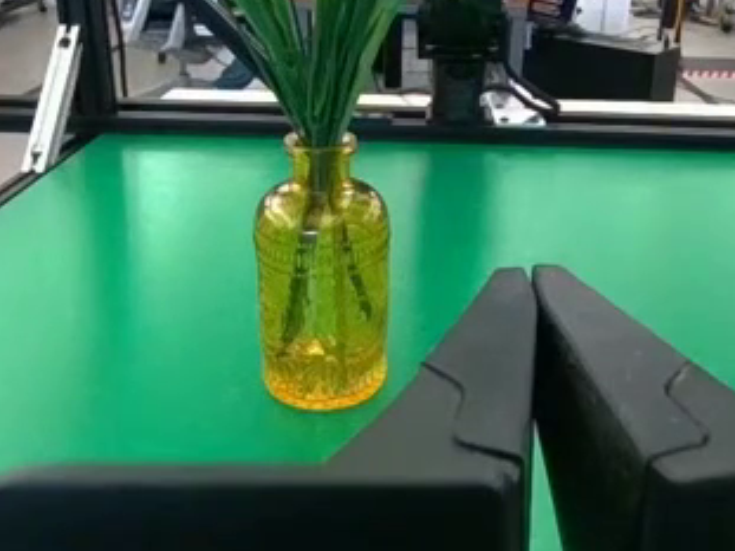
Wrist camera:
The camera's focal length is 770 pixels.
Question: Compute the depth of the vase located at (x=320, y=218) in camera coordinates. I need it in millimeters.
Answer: 334 millimeters.

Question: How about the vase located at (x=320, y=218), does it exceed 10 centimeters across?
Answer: No.

